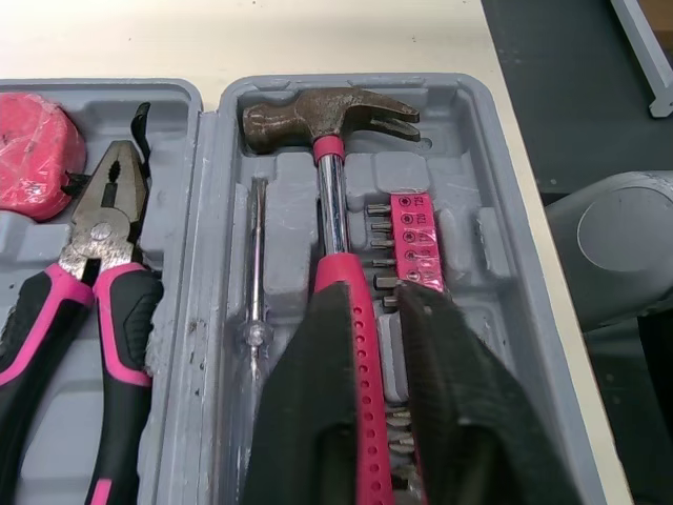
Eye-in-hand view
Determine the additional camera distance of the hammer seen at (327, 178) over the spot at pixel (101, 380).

Roughly 2.9 cm farther from the camera.

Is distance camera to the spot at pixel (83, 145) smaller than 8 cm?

no

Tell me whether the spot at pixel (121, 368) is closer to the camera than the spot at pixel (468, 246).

yes

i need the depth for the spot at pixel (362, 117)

Roughly 17.4 cm from the viewpoint.

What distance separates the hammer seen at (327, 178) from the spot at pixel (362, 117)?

Estimated: 3.2 cm.

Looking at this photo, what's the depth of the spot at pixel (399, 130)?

The depth is 17.1 cm.

